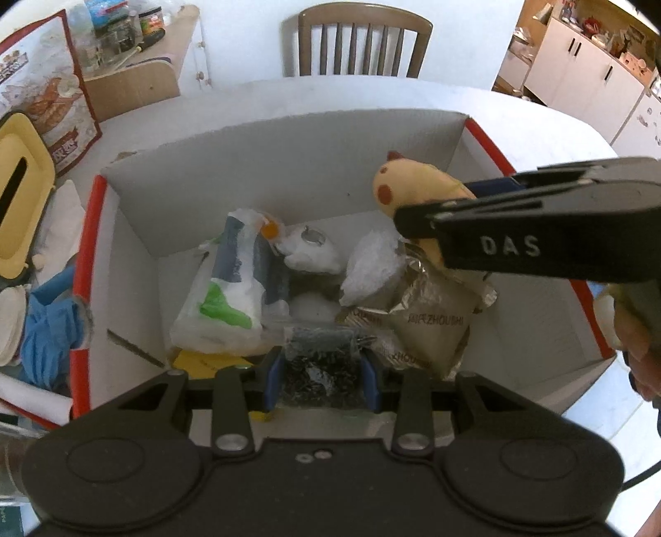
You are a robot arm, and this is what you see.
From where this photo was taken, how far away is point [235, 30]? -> It's about 725 millimetres away.
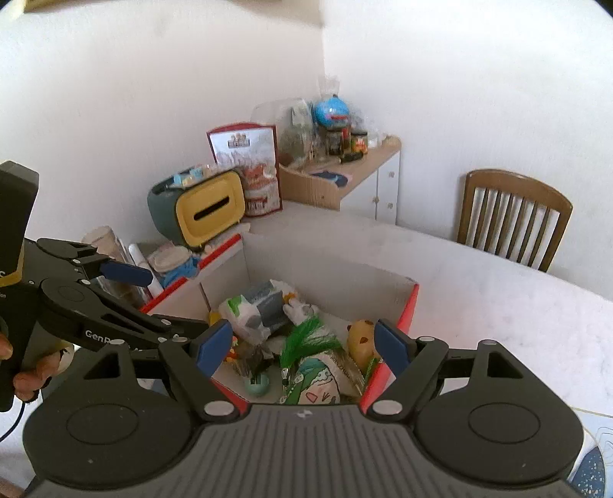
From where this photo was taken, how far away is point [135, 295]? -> It's about 417 millimetres away.
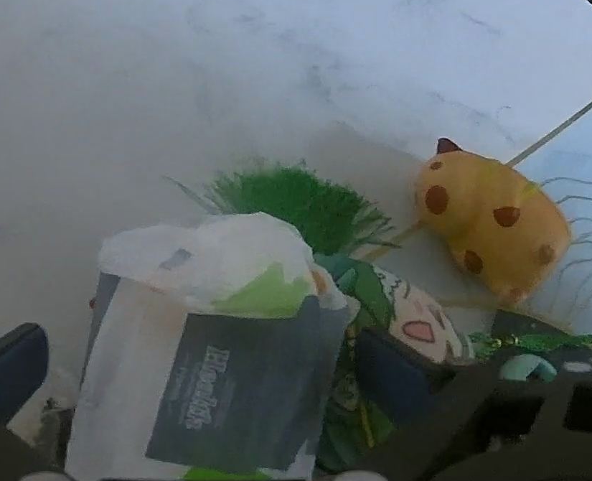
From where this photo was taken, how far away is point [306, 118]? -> It's about 268 millimetres away.
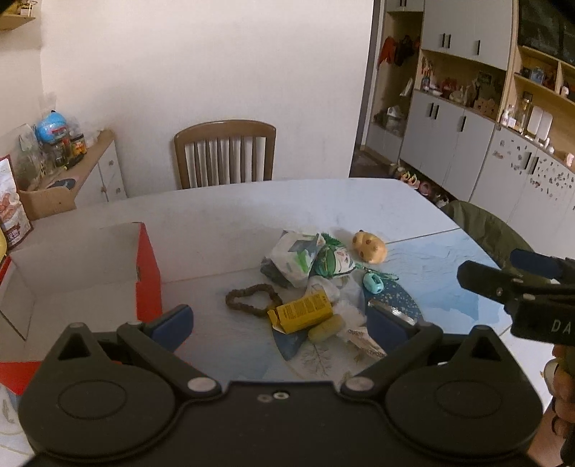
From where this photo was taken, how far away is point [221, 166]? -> It's about 1182 millimetres away.
